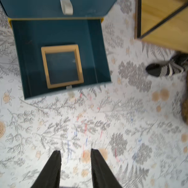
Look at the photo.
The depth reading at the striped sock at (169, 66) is 38 centimetres.
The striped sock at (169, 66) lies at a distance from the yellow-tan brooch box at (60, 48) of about 33 centimetres.
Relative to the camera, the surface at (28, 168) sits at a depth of 21 centimetres.
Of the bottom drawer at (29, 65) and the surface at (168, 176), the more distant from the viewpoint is the surface at (168, 176).
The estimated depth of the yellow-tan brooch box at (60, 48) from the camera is 25 centimetres.
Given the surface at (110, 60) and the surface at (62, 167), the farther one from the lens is the surface at (110, 60).
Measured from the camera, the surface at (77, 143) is 26 centimetres away.
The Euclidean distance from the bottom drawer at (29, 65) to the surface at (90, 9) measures 17 centimetres.
